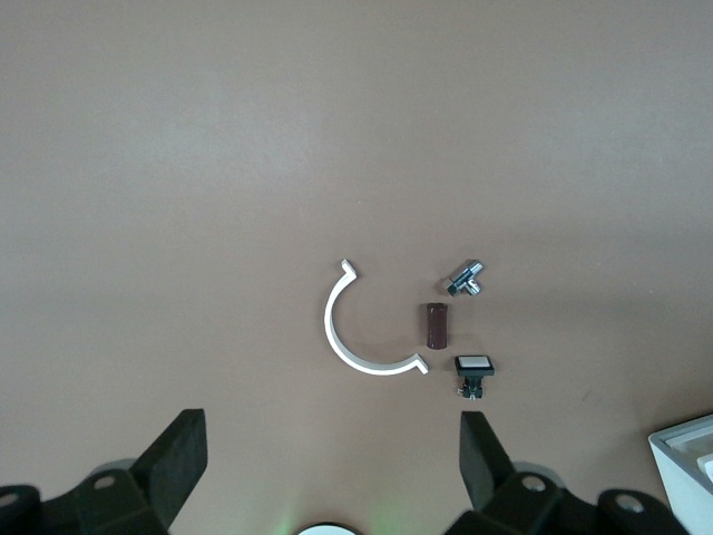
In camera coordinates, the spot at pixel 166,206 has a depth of 61.2 centimeters.
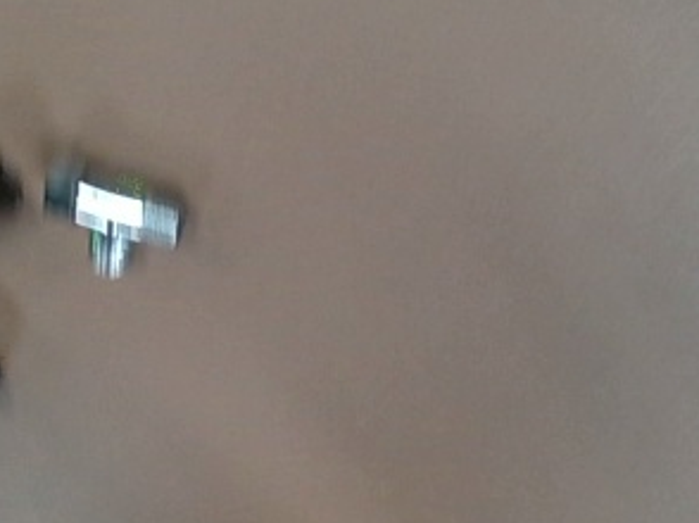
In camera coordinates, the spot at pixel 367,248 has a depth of 39.3 centimeters.
